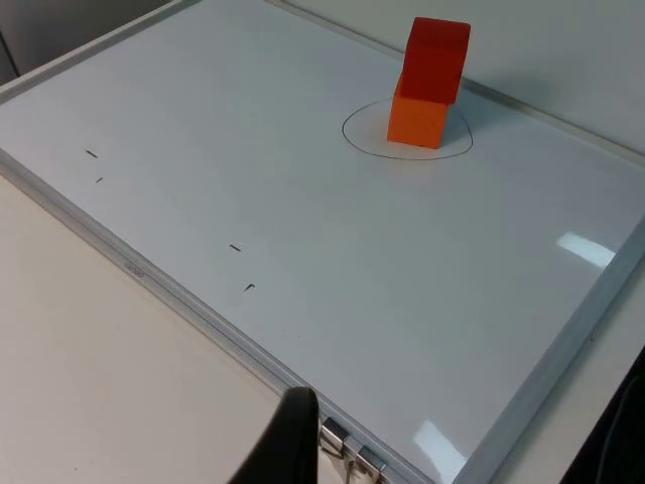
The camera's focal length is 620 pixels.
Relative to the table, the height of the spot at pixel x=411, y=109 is 42 mm.
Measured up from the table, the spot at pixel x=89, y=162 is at 0 mm.
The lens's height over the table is 392 mm.
